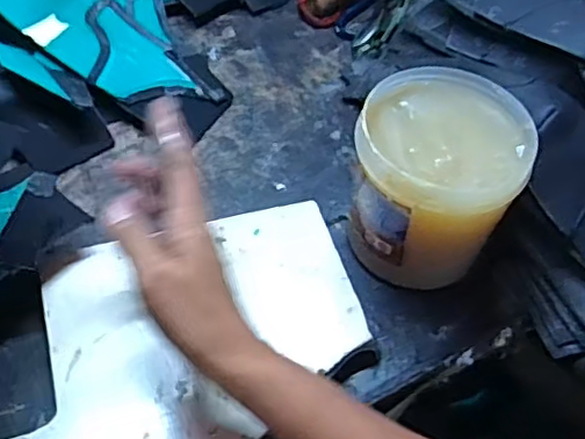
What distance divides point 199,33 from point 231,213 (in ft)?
0.777

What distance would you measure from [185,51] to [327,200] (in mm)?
226

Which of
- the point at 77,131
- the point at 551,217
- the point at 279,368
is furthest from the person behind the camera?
the point at 77,131

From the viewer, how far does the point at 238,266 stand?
502mm

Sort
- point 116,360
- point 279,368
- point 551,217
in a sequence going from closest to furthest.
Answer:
point 279,368 < point 116,360 < point 551,217

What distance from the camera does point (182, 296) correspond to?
355 mm

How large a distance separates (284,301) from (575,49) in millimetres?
285

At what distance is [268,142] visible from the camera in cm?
61.8

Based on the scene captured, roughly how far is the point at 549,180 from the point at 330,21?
0.320 m

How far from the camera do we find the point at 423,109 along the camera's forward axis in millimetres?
488

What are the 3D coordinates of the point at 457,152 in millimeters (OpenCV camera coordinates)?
(114, -46, 466)

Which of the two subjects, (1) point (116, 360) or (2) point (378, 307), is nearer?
(1) point (116, 360)

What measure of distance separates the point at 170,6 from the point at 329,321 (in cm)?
39.6

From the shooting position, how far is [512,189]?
0.450 metres

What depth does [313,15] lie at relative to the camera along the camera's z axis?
2.346ft

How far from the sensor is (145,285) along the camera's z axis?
1.167 ft

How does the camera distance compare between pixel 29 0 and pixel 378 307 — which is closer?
pixel 378 307

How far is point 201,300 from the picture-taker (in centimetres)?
35.7

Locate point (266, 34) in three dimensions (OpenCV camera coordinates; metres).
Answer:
(-0.029, -0.195, 0.711)

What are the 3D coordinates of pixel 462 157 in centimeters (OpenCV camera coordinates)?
(11.7, -4.2, 46.4)

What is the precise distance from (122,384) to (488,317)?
283 mm

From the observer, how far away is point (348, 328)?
18.99 inches
